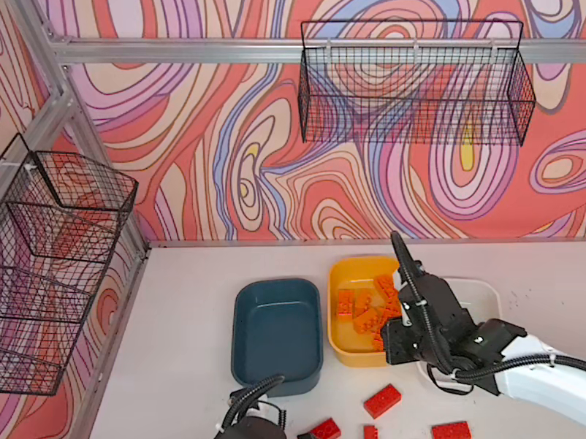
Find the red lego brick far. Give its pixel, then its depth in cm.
(378, 402), 97.1 cm
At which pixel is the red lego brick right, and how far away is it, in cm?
(455, 433), 92.7 cm
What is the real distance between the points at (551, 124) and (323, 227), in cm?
54.2
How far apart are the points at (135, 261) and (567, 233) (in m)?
1.03
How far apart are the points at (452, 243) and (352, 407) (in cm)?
50.5
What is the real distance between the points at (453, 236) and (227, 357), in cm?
61.3
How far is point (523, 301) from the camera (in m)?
1.14
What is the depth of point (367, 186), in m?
1.18
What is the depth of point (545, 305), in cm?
113.6
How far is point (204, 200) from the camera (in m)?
1.20
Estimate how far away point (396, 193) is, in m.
1.20
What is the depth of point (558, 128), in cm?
106.0
